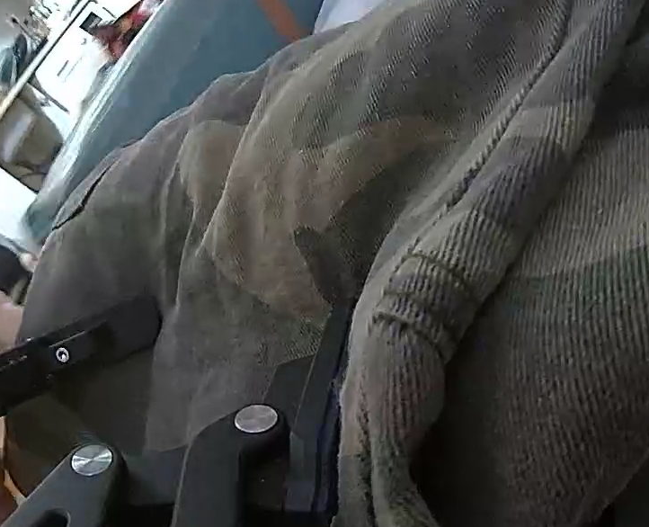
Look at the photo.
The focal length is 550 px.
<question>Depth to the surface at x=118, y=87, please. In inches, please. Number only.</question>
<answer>21.3</answer>
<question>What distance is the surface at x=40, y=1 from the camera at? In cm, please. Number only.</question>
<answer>256.7</answer>
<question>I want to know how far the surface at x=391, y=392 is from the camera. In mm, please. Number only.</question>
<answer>72</answer>
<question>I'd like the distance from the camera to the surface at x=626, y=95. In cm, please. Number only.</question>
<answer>7.3</answer>
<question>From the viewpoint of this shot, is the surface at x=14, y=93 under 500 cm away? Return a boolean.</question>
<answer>true</answer>
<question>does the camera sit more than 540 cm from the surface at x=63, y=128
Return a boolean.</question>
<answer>false</answer>
